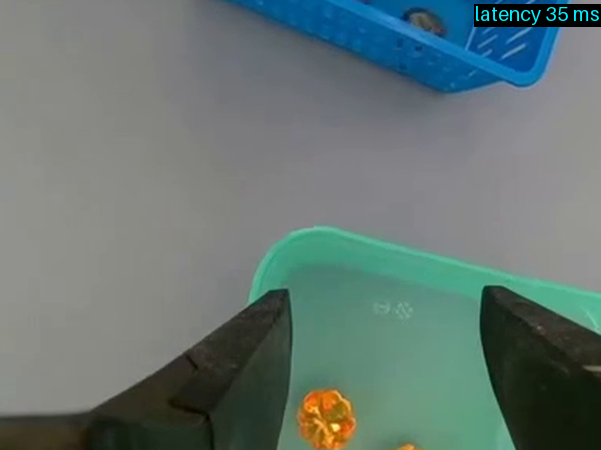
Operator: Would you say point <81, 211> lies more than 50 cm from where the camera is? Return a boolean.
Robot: false
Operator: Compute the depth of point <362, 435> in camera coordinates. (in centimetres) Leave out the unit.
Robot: 20.5
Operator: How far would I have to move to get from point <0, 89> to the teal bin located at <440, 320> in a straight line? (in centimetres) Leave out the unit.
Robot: 20.4
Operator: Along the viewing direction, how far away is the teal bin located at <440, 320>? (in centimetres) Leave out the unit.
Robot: 21.2
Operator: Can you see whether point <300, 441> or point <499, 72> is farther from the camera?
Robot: point <300, 441>
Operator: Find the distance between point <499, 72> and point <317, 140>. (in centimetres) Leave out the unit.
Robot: 8.1
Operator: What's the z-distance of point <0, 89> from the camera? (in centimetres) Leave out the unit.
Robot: 21.3
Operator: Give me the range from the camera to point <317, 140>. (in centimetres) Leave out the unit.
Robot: 21.8
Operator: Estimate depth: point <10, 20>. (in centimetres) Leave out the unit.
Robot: 21.5
